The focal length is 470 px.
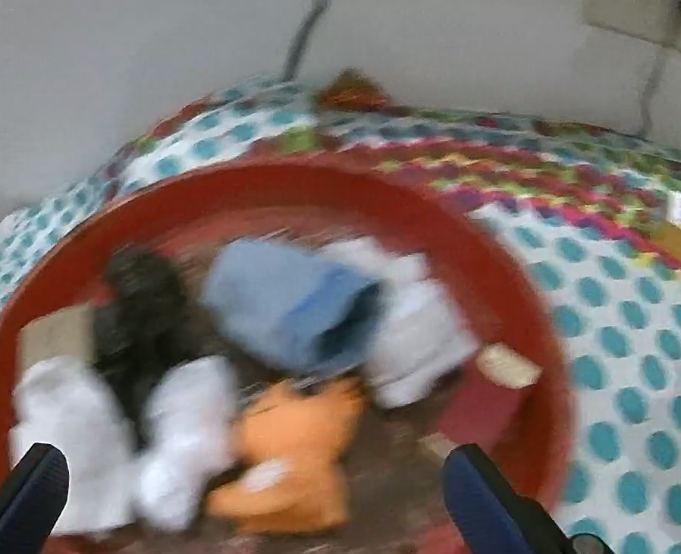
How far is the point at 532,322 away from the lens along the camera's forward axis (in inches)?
9.28

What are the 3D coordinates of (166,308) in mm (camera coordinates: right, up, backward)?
(-91, -16, -233)

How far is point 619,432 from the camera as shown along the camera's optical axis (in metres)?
0.222

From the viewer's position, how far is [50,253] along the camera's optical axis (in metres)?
0.268

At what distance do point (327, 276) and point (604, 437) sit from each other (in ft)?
0.585

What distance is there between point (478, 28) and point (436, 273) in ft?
0.844

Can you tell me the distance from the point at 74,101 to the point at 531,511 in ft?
1.952

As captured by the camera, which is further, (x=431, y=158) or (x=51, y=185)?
(x=51, y=185)

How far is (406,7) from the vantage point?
0.382m

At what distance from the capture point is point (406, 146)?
0.401 meters

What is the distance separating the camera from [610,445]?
0.715 ft

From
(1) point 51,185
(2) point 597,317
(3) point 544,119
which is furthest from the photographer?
(1) point 51,185

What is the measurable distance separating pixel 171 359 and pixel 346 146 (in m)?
0.258

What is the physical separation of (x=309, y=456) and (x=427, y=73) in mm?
383

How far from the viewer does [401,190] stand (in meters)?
0.304

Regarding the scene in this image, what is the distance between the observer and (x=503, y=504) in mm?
82

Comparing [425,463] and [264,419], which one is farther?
[425,463]

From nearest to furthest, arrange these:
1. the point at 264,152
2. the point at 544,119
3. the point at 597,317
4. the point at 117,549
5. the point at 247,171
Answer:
the point at 117,549, the point at 597,317, the point at 247,171, the point at 264,152, the point at 544,119

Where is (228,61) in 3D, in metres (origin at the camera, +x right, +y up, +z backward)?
(-0.107, 0.225, -0.438)

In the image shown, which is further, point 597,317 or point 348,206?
point 348,206

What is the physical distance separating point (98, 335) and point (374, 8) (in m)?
0.365

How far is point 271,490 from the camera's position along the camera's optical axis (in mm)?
163

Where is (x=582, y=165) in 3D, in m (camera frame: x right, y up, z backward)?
(0.229, 0.105, -0.387)
